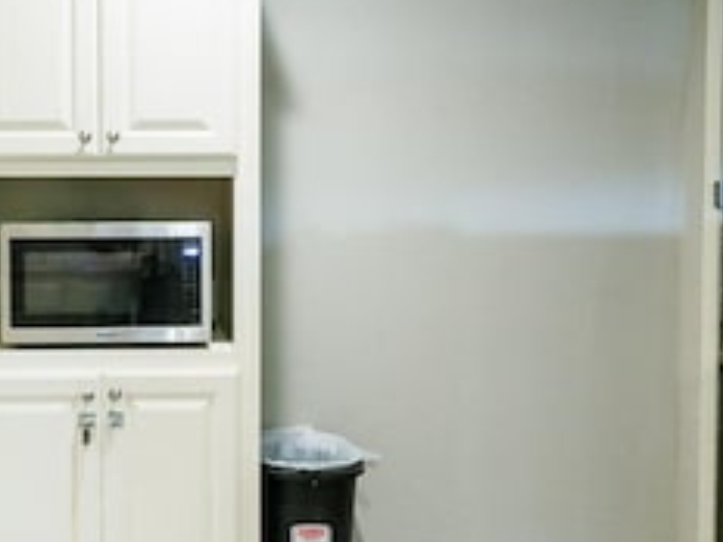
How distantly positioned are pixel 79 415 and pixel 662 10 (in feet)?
7.33

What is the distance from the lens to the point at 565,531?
326 cm

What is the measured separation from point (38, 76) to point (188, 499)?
112 cm

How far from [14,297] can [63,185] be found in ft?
1.81

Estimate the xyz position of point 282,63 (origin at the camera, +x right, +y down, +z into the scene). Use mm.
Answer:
(-266, -659, 2978)

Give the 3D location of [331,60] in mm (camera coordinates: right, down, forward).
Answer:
(-112, -670, 3016)

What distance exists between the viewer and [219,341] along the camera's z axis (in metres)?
2.52

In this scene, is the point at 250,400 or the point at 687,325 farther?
the point at 687,325

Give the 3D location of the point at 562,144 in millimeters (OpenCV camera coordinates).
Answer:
(602, -406, 3198)

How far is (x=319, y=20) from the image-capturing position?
118 inches

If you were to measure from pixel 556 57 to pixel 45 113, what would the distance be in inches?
66.9

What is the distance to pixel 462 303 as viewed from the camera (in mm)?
3152

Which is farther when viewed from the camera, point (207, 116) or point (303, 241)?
point (303, 241)

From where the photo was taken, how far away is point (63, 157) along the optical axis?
87.9 inches

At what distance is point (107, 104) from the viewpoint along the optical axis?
2.24 m

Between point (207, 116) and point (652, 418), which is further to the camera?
point (652, 418)

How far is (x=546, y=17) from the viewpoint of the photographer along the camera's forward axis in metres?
3.16

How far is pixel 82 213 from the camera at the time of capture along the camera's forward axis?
9.17 ft

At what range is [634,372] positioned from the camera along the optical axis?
328cm

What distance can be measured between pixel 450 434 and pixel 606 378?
53 centimetres

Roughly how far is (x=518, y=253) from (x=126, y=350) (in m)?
1.38
